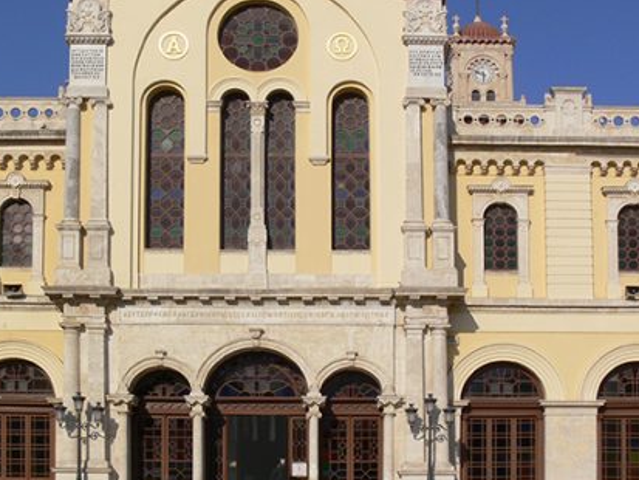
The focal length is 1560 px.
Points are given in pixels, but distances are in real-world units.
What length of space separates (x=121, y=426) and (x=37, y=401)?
2.42 metres

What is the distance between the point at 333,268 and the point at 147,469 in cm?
634

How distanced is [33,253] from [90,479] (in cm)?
569

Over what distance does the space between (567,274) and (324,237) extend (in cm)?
593

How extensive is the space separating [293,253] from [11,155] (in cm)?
718

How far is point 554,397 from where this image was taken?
36.7 m

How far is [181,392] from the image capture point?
3606 cm

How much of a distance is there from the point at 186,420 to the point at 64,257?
4693 millimetres

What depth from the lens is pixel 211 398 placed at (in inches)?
1416

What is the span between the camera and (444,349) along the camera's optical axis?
117ft

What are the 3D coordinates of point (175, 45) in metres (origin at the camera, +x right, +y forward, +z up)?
(-3.40, 36.80, 4.60)

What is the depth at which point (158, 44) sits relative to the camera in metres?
36.8

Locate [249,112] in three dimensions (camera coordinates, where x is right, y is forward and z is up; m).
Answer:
(-1.65, 36.86, 3.02)

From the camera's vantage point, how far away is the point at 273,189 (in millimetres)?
36673

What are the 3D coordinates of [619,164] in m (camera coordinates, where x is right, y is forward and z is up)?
(7.19, 37.78, 1.80)

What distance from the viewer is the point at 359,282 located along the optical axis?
3612cm

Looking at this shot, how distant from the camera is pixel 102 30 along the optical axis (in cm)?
3650

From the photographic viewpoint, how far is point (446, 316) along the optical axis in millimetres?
35649
